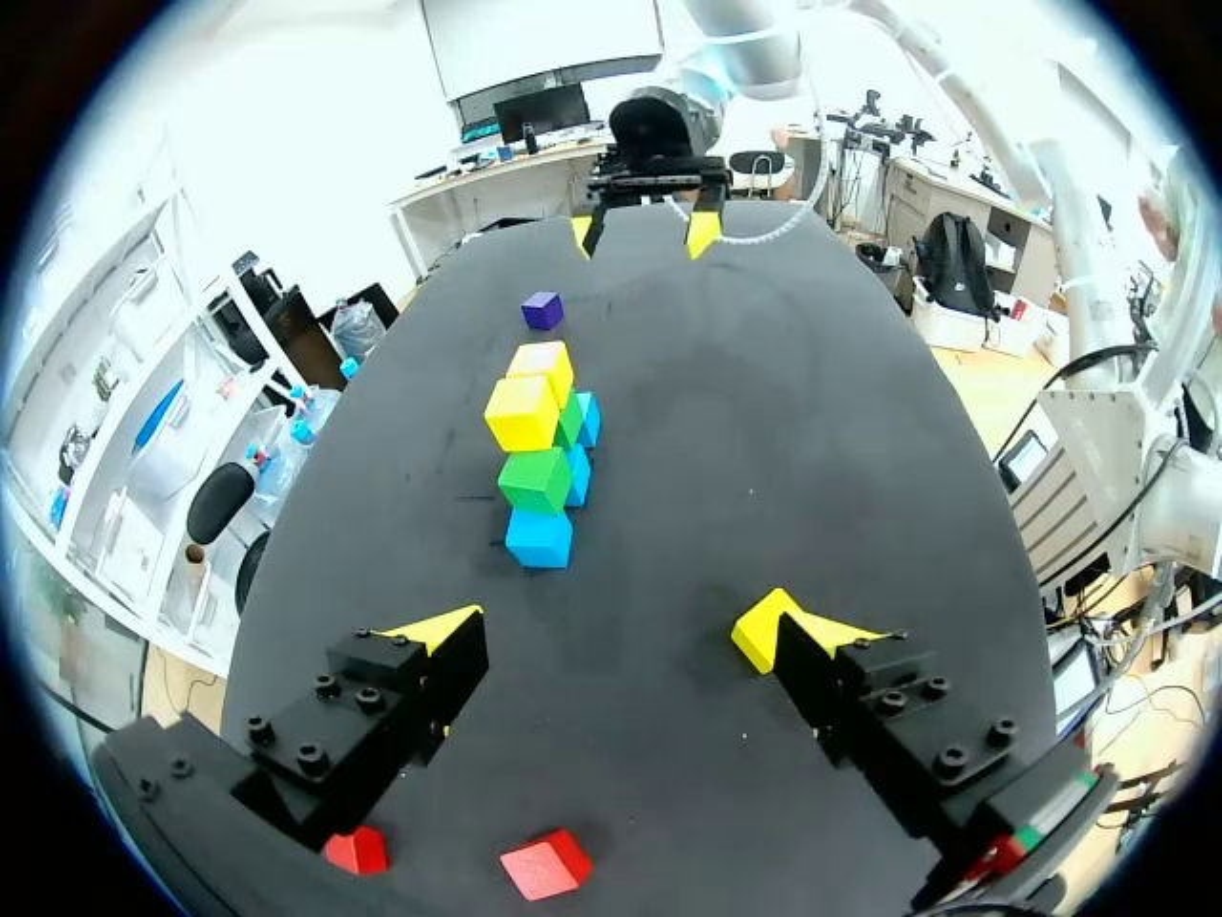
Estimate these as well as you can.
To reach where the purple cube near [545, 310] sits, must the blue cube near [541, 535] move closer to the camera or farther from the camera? Farther.
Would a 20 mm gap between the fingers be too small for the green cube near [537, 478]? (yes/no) Yes.
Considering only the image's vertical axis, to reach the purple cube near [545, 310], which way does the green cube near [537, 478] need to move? Up.
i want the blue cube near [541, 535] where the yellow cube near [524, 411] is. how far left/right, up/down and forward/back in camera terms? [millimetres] 4 mm to the left, 68 mm up, 21 mm back.
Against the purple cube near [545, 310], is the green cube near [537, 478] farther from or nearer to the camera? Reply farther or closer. Closer.
